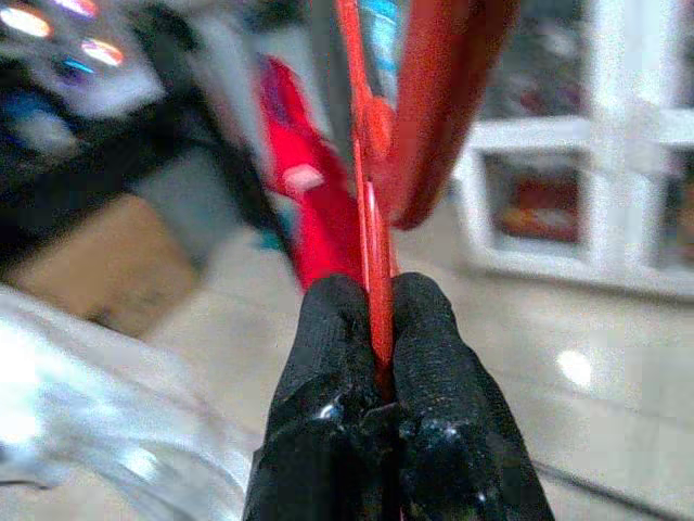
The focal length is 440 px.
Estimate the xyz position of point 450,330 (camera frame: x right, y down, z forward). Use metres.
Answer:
(0.018, 0.012, 0.074)

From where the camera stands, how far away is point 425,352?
2.66 inches

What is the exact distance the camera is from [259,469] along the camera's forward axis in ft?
0.187

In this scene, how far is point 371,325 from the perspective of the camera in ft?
0.248

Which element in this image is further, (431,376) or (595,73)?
(595,73)

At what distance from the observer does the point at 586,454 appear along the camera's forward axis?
838mm

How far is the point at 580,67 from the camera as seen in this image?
2.829 feet

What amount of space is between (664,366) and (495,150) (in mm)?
586

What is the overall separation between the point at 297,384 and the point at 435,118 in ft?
0.133

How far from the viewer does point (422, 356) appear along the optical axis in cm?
6.7

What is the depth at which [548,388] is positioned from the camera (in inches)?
37.60

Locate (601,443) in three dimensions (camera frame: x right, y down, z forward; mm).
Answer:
(504, 356, 846)

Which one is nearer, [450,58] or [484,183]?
[450,58]

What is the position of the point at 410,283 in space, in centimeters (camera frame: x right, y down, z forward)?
(1.4, 0.5, 8.8)

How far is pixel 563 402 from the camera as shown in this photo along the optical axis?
3.024 ft

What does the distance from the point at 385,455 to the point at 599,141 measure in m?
0.994

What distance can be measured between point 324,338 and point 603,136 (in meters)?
0.981

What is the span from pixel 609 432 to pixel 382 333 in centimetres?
99.4

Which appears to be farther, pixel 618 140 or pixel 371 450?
pixel 618 140

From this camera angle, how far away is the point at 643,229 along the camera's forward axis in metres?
0.940
